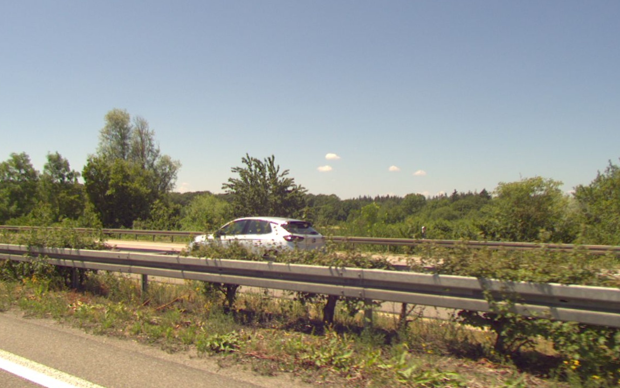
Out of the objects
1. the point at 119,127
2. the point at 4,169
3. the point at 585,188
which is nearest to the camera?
the point at 585,188

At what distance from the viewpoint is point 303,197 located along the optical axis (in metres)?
44.2

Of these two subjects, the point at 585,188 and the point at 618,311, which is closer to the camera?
the point at 618,311

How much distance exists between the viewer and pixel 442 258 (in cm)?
539

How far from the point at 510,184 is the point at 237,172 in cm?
2320

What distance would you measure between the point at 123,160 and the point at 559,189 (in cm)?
3913

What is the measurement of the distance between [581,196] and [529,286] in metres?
24.9

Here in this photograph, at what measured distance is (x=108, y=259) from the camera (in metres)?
8.10

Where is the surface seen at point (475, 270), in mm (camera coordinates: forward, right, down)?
(5099, 1515, 691)

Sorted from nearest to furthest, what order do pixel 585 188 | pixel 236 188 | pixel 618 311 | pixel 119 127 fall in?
pixel 618 311, pixel 585 188, pixel 236 188, pixel 119 127

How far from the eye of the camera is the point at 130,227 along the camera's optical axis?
150 ft

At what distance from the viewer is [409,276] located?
5258 mm

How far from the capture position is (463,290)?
5.05m

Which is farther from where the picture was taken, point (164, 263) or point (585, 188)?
point (585, 188)

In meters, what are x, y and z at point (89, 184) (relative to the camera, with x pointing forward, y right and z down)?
(45.79, -19.32, -0.79)

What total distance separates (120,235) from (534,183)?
27.1 meters

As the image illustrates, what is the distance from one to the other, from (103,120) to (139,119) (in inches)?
145

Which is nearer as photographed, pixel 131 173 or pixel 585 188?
pixel 585 188

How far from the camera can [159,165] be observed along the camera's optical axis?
5274 centimetres

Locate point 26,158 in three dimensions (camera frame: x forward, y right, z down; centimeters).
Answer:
(6558, -3591, -441)

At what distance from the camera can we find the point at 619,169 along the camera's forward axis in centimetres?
2679

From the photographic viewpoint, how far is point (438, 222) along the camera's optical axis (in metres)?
29.3

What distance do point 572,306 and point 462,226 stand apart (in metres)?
23.1
